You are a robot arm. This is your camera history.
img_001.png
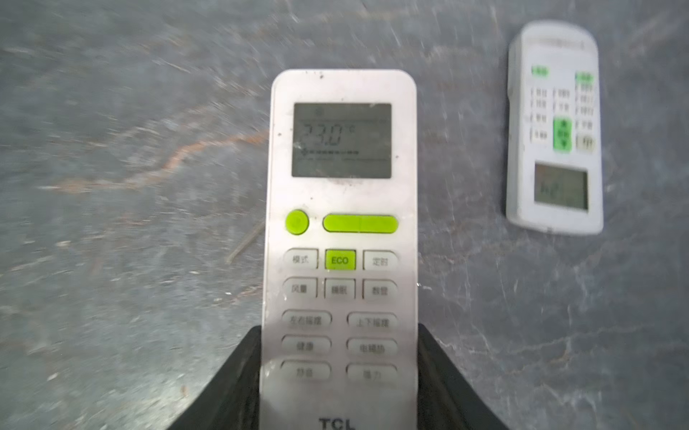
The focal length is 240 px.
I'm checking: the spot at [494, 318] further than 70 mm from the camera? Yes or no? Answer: yes
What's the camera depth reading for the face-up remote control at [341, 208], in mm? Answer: 87 mm
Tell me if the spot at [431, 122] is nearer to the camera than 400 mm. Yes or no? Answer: yes
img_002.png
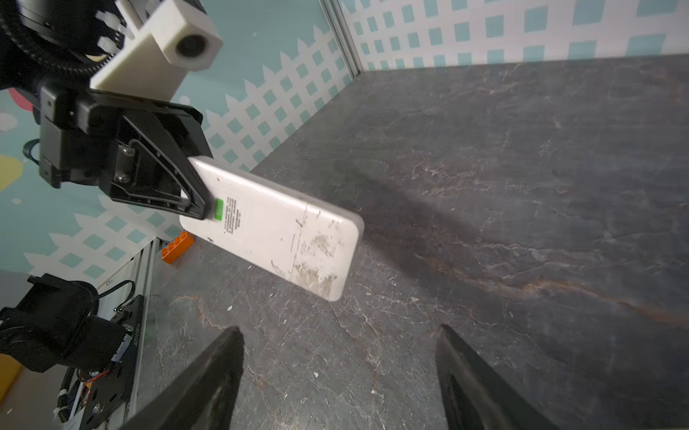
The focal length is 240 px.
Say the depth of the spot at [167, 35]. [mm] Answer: 148 mm
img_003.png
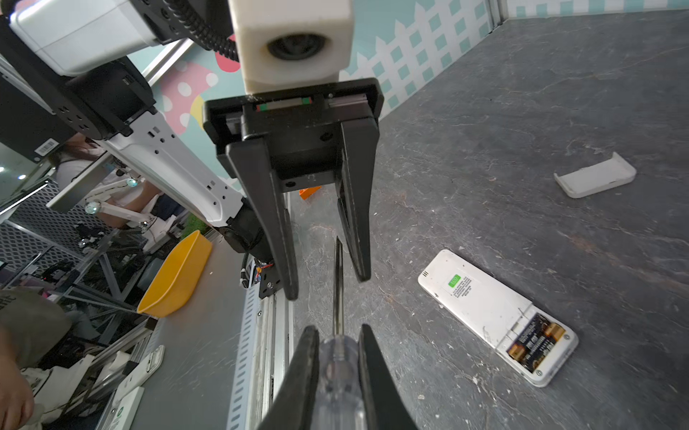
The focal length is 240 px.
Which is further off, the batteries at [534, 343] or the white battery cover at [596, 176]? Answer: the white battery cover
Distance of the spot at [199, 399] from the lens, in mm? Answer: 418 mm
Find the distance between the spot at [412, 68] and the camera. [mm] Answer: 696 mm
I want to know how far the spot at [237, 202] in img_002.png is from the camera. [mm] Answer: 166 mm
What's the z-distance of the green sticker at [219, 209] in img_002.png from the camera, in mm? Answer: 172 mm
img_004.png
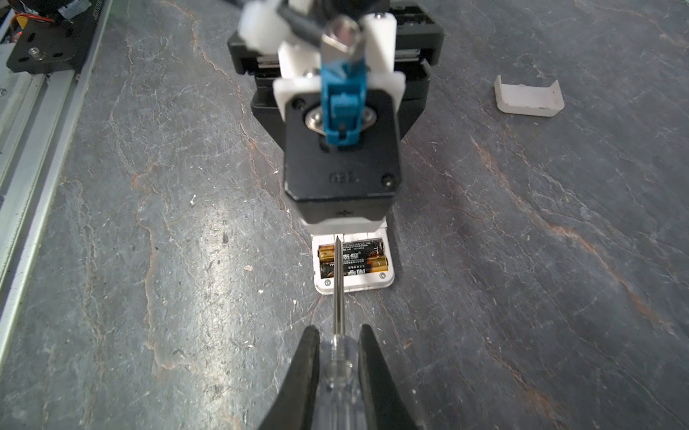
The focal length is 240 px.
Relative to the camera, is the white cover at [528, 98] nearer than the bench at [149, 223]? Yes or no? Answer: no
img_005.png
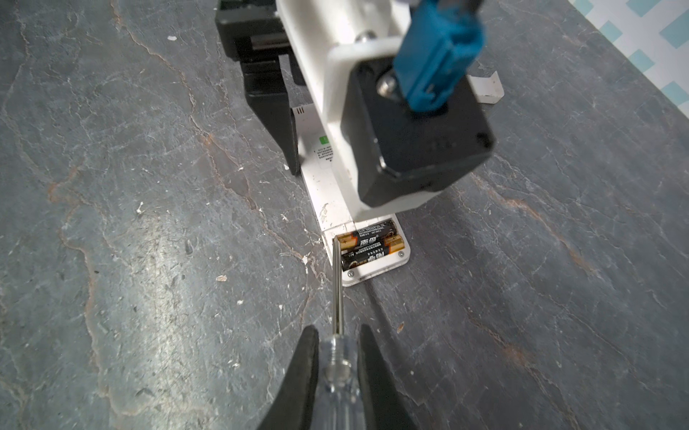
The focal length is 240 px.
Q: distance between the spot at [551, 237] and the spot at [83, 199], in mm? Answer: 356 mm
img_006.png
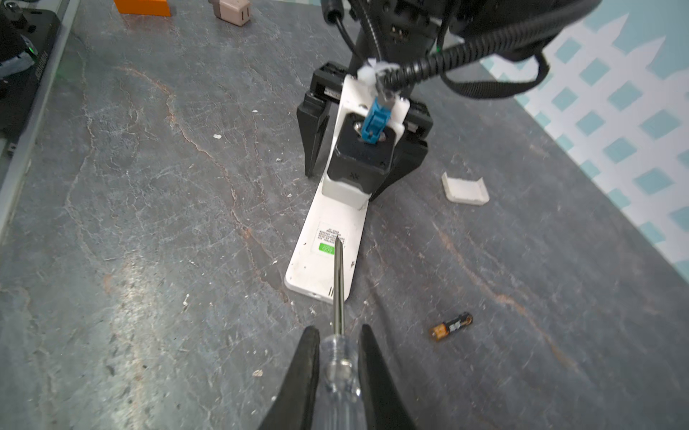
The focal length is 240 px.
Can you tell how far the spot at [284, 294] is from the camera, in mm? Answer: 203 mm
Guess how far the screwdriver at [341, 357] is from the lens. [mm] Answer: 79 mm
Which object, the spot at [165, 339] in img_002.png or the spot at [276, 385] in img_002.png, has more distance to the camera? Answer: the spot at [165, 339] in img_002.png
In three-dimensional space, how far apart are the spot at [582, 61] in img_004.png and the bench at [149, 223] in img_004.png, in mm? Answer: 446 mm
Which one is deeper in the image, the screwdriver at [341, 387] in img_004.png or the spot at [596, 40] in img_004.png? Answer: the spot at [596, 40] in img_004.png
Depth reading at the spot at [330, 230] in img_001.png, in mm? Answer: 86 mm
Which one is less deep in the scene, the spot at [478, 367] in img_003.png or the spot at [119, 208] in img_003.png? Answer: the spot at [478, 367] in img_003.png
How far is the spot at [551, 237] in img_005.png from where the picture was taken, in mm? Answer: 203 mm
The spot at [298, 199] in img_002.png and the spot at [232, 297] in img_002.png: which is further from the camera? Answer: the spot at [232, 297] in img_002.png
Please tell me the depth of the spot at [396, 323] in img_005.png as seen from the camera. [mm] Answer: 161 mm
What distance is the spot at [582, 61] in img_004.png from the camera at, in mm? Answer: 258 mm
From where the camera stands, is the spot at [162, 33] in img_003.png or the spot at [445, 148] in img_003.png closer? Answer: the spot at [162, 33] in img_003.png
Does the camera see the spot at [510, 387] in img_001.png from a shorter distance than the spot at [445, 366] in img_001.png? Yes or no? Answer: no
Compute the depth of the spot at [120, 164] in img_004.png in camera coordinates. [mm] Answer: 215 mm
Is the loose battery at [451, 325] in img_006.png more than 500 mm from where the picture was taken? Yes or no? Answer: no
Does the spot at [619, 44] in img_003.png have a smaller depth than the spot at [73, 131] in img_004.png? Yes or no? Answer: no
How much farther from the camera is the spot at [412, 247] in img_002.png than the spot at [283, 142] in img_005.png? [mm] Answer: 112 mm
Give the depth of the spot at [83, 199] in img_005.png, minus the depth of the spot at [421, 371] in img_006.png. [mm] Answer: -34 mm
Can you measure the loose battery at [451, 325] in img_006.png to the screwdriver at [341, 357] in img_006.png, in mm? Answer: 173 mm
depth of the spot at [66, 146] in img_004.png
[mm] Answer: 223 mm
